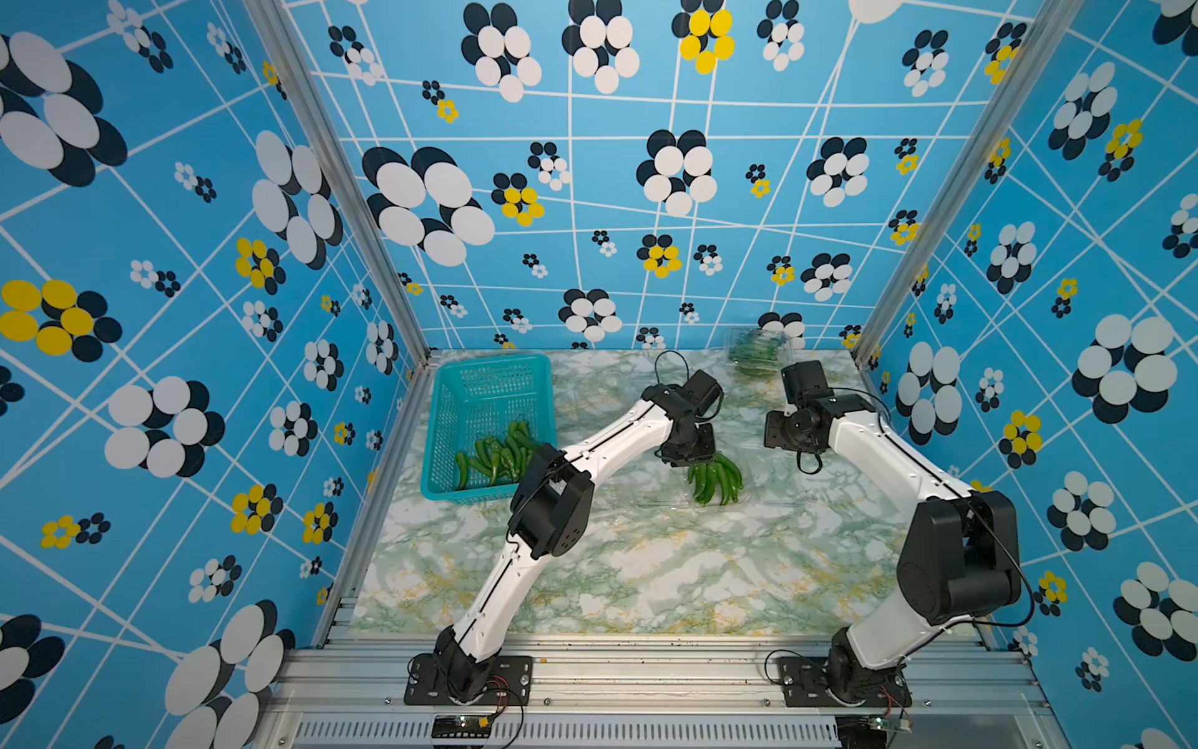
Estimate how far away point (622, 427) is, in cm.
65.1
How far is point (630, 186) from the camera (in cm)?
92.8
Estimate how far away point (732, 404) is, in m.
1.118
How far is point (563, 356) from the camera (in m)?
1.220
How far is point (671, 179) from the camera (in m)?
0.918
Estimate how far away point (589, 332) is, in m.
1.229
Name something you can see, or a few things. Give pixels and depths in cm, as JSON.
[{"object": "green peppers in basket", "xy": [505, 457], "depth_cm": 96.9}, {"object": "teal plastic basket", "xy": [486, 412], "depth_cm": 111.2}, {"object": "aluminium base rail", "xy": [593, 688], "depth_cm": 75.0}]
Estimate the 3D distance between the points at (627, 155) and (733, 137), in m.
0.200
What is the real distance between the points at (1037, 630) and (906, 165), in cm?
85.4
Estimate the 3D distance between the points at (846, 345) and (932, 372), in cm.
26.8
